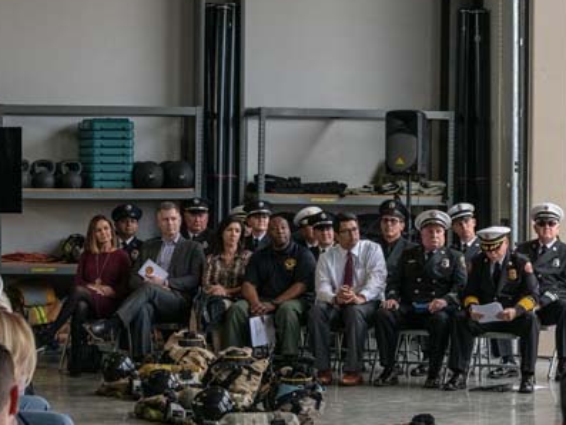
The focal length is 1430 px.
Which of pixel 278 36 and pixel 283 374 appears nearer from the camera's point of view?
pixel 283 374

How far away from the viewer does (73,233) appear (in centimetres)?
1467

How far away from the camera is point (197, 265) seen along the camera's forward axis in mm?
12607

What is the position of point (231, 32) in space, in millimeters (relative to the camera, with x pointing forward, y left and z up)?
(14924, 529, 1868)

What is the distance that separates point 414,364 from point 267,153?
136 inches

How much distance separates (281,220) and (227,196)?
8.27 ft

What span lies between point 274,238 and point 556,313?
256 centimetres

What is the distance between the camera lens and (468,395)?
10507 mm

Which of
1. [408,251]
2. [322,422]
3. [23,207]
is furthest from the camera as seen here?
[23,207]

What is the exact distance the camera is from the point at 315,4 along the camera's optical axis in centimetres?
1516

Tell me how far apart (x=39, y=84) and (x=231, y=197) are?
7.41ft

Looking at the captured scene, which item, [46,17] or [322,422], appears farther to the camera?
[46,17]

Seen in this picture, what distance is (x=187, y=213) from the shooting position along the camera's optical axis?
13.3 m

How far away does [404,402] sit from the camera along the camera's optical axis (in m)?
10.1

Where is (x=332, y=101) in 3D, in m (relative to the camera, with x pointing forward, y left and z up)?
(15.13, -0.53, 1.17)

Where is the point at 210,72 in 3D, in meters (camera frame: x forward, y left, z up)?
(14.81, 0.74, 1.44)

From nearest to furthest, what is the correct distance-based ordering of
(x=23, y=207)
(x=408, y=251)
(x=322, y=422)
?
1. (x=322, y=422)
2. (x=408, y=251)
3. (x=23, y=207)

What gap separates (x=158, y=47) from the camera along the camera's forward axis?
49.1ft

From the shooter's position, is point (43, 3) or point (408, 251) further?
point (43, 3)

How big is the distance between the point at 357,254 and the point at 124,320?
6.68 feet

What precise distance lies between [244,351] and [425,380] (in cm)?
224

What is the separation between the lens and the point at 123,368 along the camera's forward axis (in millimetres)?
10529

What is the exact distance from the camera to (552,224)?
11679 millimetres
